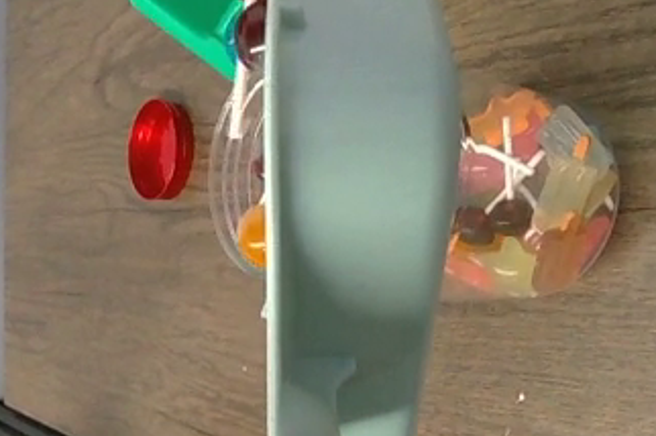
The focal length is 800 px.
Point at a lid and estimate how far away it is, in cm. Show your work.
Location: (161, 147)
Edges: (160, 98), (160, 200)
Span in pixels = 200 - 98 = 102 px
Physical span ≈ 6.5 cm
Distance = focal length × physical span / span in pixels = 800 × 6.5 / 102 = 51.0 cm
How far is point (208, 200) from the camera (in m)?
0.485
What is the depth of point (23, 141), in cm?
73.4
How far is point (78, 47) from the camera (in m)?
0.628
